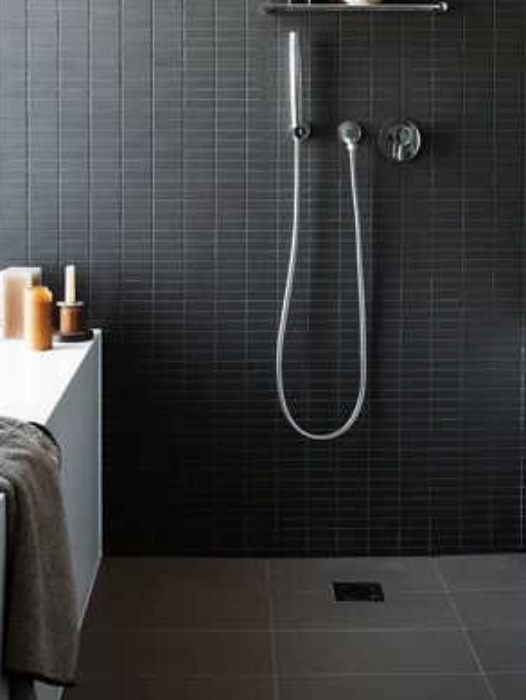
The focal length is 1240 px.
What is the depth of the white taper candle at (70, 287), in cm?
331.6
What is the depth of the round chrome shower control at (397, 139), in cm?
343.4
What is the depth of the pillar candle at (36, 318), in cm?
317.2
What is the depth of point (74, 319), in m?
3.279
